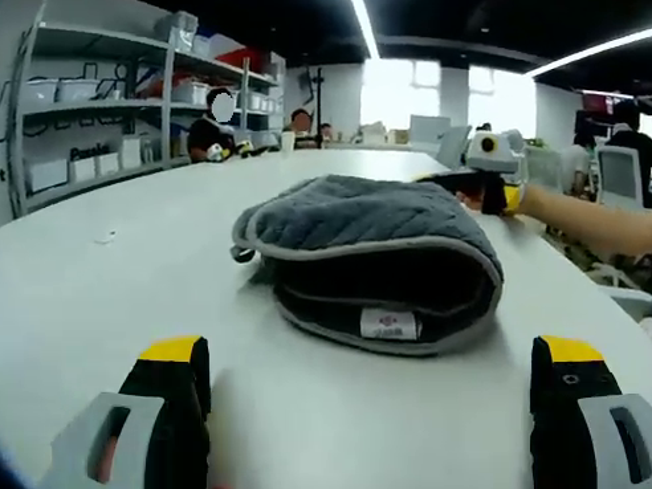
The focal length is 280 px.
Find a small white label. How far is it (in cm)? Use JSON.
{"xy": [379, 324], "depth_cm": 14.9}
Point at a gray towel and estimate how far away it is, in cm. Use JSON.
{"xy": [355, 248], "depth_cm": 14.2}
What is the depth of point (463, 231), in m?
0.136
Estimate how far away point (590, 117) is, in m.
2.062
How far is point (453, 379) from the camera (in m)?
0.124
